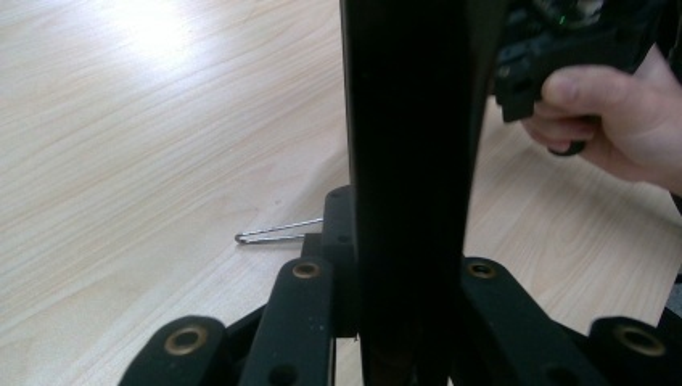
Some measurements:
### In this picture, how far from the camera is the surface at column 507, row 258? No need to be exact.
24 cm.

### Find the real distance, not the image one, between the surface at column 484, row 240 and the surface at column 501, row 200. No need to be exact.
4 cm.

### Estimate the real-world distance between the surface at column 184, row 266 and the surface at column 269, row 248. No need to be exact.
5 cm.

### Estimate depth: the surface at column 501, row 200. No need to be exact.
26 cm.

